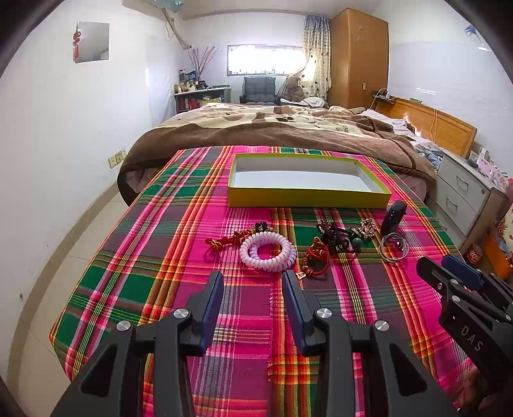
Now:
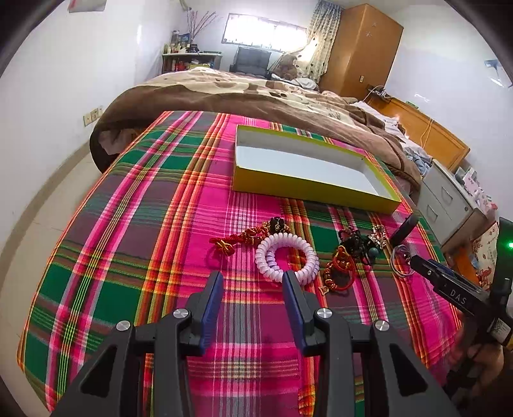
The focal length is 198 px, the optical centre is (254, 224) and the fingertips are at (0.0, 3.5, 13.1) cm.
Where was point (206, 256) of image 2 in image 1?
[204, 254]
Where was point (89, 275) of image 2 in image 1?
[118, 270]
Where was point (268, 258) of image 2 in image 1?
[250, 252]
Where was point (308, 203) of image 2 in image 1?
[295, 208]
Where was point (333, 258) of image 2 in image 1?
[309, 248]
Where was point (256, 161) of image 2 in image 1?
[251, 182]
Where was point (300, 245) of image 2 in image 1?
[278, 239]
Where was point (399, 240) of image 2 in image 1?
[388, 228]
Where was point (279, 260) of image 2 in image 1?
[262, 254]
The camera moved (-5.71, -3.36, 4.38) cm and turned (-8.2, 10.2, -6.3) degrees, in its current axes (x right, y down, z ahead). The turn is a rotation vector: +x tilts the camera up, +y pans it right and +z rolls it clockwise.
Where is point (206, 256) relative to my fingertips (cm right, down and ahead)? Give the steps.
Same point in image 1: (204, 254)
Lens distortion: small
Without the rotation = (204, 254) rotated by (8.2, -10.2, 6.3) degrees = (163, 218)
Parallax in x = 163 − 206 = -43 px
Pixels from centre = 163 − 254 = -91 px
Depth = (focal length × move right − pixels from centre × move ahead) ÷ parallax = (198 × (-5.71) − (-91) × 4.38) ÷ (-43) = (-1130.58 − (-398.58)) ÷ (-43) = -732 ÷ (-43) = 17.0 cm
Right of the camera = (x − centre x) × depth ÷ focal length = (206 − 254) × 17.0 ÷ 198 = -4.1 cm
Down from the camera = (y − centre y) × depth ÷ focal length = (256 − 224) × 17.0 ÷ 198 = 2.7 cm
Offset = (right, down, depth) − fingertips = (-4.1, 2.7, 17.0) − (0.0, 3.5, 13.1) = (-4.1, -0.8, 3.9) cm
Between the fingers? no
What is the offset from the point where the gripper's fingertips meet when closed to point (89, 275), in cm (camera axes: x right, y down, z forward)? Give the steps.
Same point in image 1: (118, 270)
Lens distortion: too large to triangulate
Depth ≈ 12.4 cm
Right of the camera ≈ -14.5 cm
Down from the camera ≈ 4.4 cm
Offset = (right, down, depth) − fingertips = (-14.5, 4.4, 12.4) − (0.0, 3.5, 13.1) = (-14.5, 0.9, -0.7) cm
Between the fingers? no
